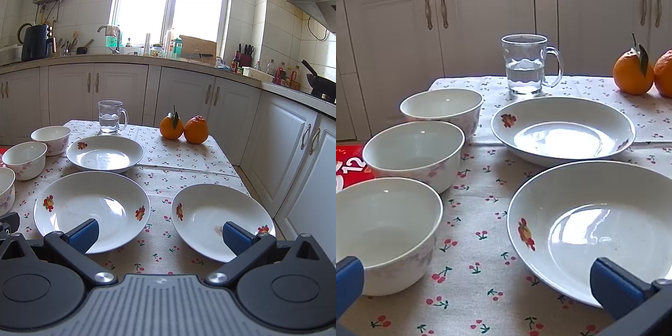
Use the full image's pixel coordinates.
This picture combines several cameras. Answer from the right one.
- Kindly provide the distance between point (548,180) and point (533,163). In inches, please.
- ~2.4 in
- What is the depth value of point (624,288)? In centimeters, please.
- ~10.9 cm
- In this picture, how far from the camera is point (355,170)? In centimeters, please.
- ~46.9 cm
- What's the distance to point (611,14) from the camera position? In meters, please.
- ~1.229 m
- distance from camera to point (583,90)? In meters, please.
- ~0.630 m
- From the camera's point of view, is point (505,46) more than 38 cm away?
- yes
